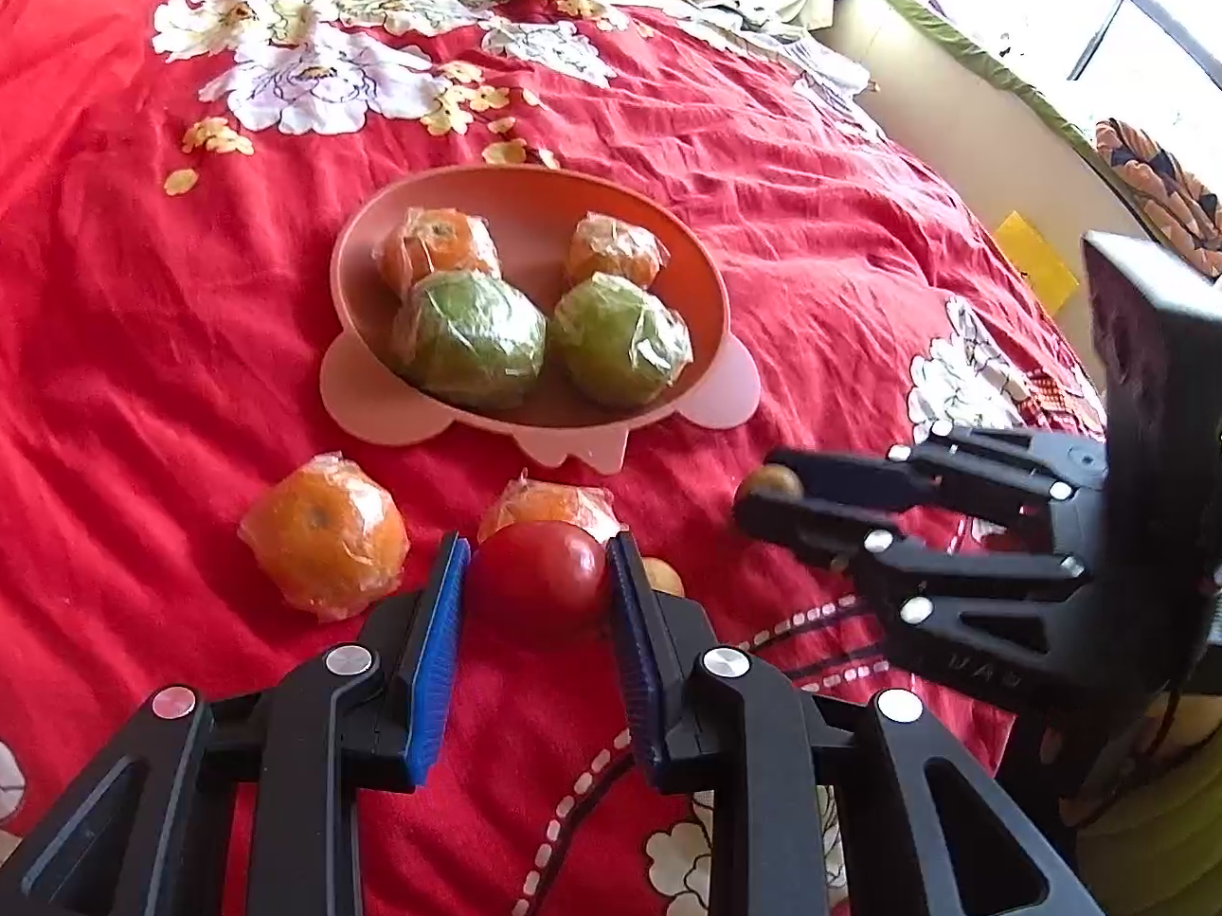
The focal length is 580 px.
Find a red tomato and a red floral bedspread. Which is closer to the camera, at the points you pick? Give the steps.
Red tomato: pixel (536, 575), depth ~ 10.6 cm
Red floral bedspread: pixel (68, 327), depth ~ 16.6 cm
Compare the depths: 10.6 < 16.6
Closer: red tomato
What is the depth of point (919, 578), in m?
0.123
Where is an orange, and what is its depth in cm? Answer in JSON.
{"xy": [326, 532], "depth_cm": 13.3}
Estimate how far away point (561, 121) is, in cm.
30.2
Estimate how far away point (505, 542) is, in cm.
11.3
